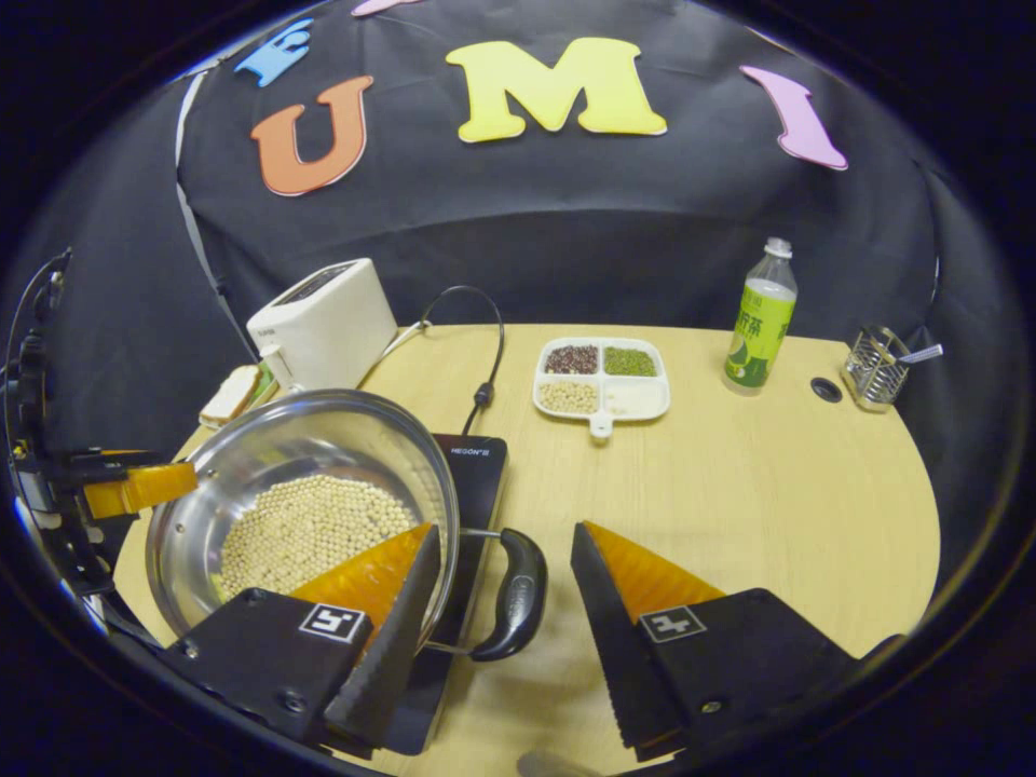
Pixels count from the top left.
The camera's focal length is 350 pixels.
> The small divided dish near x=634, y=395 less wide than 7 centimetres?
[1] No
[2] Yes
[1]
